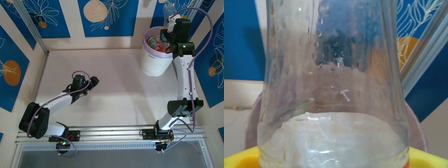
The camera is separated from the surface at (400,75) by five hundred three millimetres.
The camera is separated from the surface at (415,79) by four hundred seventy-eight millimetres.
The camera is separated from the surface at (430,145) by four hundred seventeen millimetres.
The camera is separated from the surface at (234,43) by three hundred ninety millimetres.
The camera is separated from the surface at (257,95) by five hundred thirty-four millimetres.
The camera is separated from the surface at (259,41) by three hundred ninety-one millimetres.
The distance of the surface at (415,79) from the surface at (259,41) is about four hundred eighteen millimetres.
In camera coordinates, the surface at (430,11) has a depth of three hundred sixty-six millimetres.
